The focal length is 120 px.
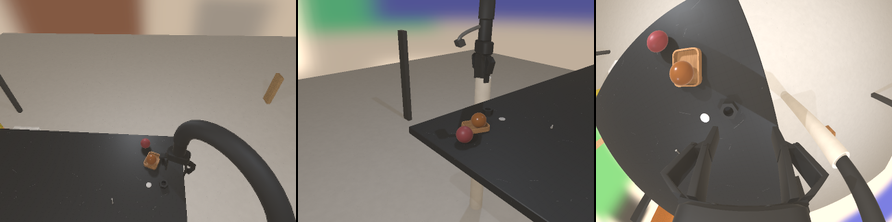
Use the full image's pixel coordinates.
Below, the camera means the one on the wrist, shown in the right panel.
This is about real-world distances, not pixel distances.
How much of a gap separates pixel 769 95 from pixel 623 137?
0.700 meters

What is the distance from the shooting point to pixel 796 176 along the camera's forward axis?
169.5cm

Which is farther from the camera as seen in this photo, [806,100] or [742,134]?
[806,100]

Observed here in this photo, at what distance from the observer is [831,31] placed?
89.5cm

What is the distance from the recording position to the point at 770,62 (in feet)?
3.620

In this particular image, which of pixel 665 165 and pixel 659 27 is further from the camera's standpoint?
pixel 665 165

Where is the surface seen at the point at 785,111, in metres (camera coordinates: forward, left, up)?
(1.286, -0.457, -0.003)

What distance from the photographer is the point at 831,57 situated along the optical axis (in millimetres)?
1018

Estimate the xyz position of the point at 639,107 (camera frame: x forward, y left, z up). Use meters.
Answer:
(0.311, 0.363, 0.011)

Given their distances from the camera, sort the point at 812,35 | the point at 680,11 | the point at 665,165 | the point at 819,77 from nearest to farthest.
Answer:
the point at 680,11, the point at 665,165, the point at 812,35, the point at 819,77

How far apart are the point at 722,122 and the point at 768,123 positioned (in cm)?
11.9

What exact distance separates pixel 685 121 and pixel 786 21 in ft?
4.100

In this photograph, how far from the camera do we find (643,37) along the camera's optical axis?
0.223 meters

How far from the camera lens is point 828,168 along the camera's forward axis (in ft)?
5.427

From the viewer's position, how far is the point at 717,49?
244 millimetres

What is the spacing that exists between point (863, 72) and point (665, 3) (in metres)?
2.696

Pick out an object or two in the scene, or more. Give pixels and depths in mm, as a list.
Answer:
- ball (681, 73): 212 mm
- coin (704, 117): 307 mm
- tray (692, 59): 251 mm

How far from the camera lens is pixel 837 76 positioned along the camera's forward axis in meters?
1.086
